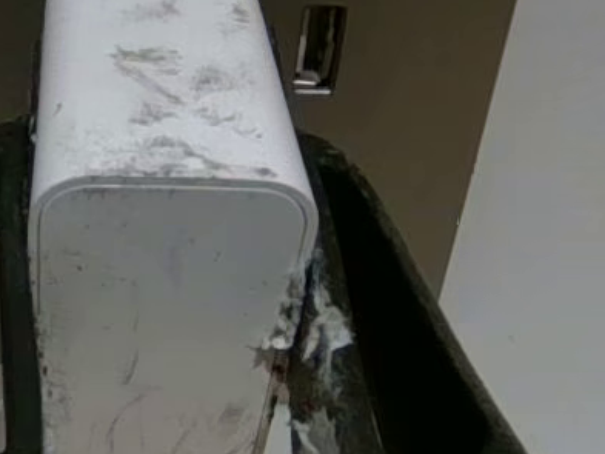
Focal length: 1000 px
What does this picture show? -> A scuffed white object with rounded corners sits between dark gripper fingers, one of them with ragged whitish patches on it, in front of a brown surface with a small slot and a pale grey area to the right.
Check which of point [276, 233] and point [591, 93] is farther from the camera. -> Point [591, 93] sits farther back.
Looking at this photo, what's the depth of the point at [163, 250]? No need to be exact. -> It's 10 centimetres away.
